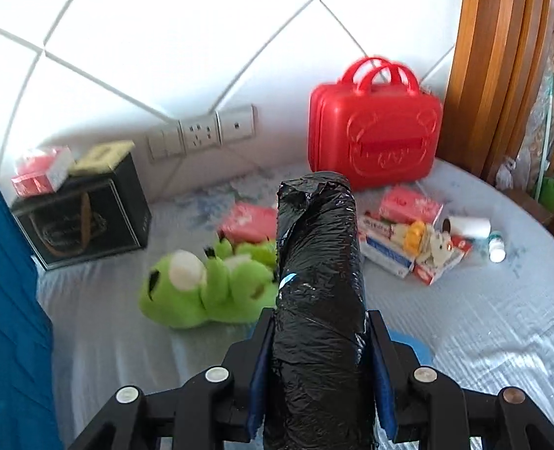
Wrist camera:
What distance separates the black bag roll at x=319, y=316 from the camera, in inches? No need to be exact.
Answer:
4 inches
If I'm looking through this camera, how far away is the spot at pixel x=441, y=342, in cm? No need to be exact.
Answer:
39 centimeters
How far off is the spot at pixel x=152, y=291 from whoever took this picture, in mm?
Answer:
375 millimeters
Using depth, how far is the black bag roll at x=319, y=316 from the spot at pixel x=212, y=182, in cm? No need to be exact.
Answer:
68 centimeters
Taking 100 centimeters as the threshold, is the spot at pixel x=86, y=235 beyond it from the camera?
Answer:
no
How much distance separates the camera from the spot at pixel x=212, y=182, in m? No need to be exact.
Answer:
0.75 meters
